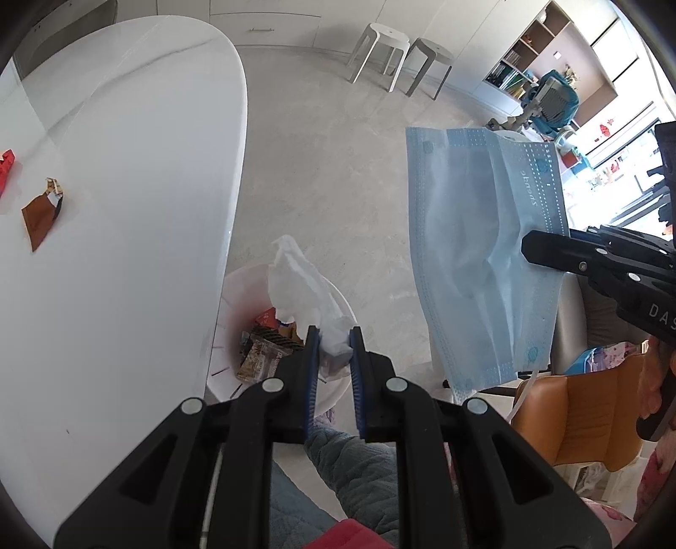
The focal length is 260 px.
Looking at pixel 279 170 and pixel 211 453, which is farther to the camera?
pixel 279 170

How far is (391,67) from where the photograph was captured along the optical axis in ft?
4.788

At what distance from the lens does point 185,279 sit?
14.7 centimetres

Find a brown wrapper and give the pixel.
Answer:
(42, 211)

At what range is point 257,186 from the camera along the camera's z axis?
3.198 ft

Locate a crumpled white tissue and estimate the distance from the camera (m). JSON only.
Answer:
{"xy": [300, 287], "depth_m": 0.147}

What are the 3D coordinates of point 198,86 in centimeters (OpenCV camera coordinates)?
(-14.1, -19.8, 19.2)

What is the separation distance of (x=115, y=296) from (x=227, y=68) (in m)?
0.264

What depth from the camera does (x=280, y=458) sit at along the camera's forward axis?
0.730 m

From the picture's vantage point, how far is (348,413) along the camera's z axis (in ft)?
2.708

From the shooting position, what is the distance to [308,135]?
1118 mm

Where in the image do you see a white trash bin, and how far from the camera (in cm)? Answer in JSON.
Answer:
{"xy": [236, 296], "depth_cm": 39.0}

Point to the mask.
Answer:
(472, 253)

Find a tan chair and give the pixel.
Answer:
[591,400]

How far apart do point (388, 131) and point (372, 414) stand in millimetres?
1506

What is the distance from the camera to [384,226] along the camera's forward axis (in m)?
1.074

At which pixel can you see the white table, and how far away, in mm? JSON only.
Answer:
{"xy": [148, 169], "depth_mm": 158}

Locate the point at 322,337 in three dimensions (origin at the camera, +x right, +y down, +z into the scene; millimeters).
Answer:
(-5, 28, 118)

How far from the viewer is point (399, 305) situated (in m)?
0.996

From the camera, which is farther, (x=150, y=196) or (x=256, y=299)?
(x=256, y=299)

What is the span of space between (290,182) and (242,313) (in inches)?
28.86

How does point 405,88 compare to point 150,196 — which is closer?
point 150,196

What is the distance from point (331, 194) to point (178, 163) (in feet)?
3.049
